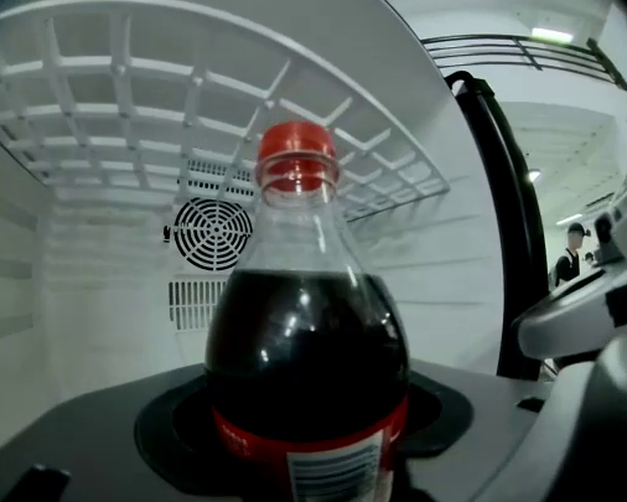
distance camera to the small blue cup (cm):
not visible
